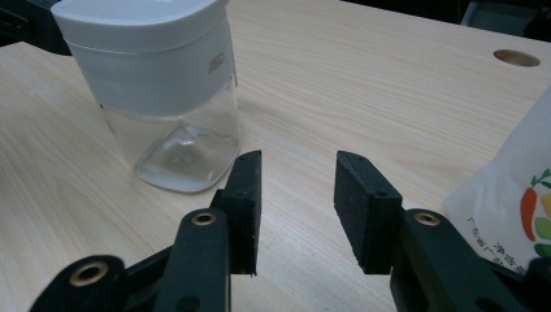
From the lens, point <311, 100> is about 281 millimetres away.
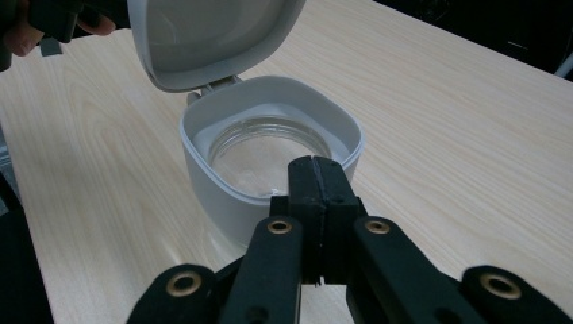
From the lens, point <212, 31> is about 145 millimetres away.
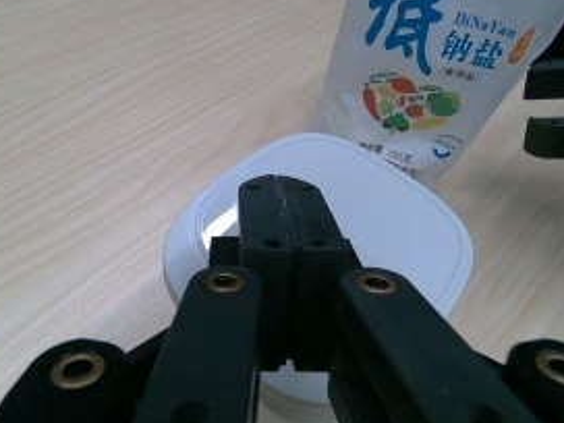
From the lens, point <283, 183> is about 129 millimetres away.
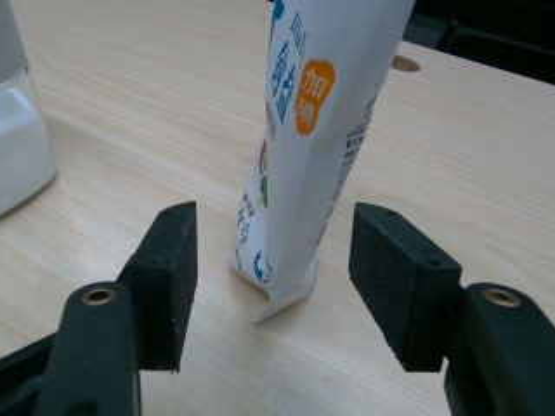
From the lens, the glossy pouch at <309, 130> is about 94 millimetres away.
